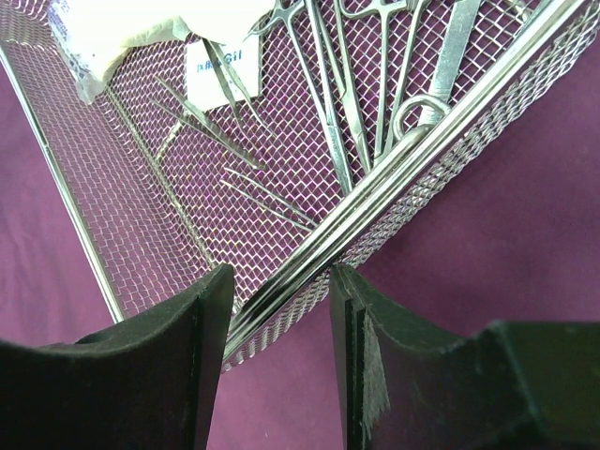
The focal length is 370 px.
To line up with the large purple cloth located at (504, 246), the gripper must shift right.
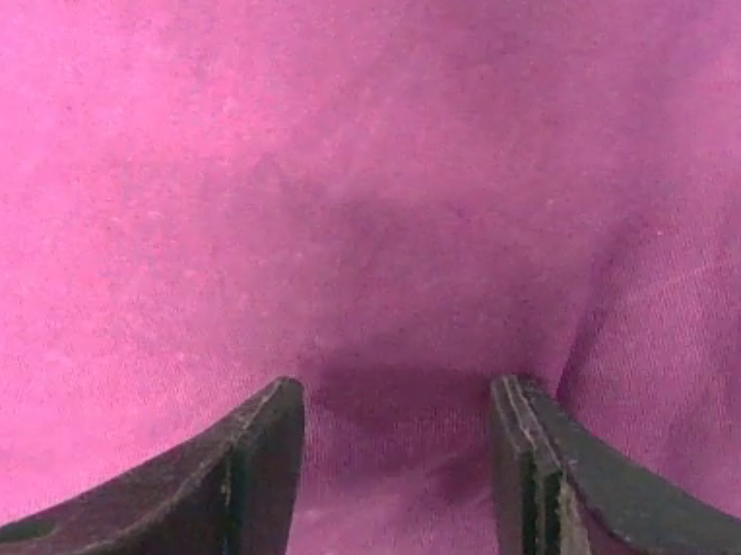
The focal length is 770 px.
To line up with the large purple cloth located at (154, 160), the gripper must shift left.
